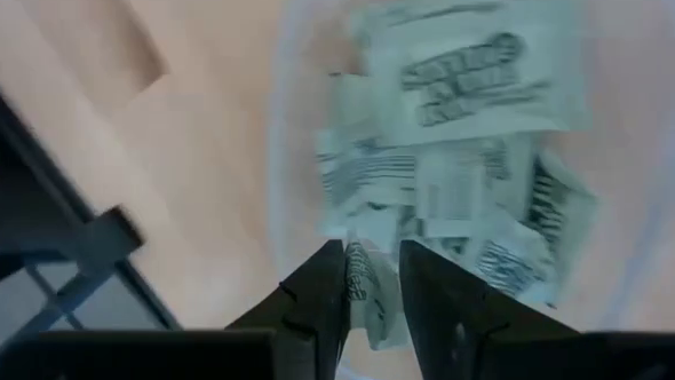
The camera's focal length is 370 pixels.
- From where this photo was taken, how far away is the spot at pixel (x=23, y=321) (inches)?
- 10.3 inches
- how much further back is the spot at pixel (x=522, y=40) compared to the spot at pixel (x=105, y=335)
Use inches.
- 2.5 inches
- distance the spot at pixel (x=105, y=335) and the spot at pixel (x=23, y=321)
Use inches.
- 12.4 inches
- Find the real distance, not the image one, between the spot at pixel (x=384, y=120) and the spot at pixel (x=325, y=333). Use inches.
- 2.7 inches
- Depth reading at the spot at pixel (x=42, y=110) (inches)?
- 7.1 inches
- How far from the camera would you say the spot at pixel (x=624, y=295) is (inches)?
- 5.7 inches
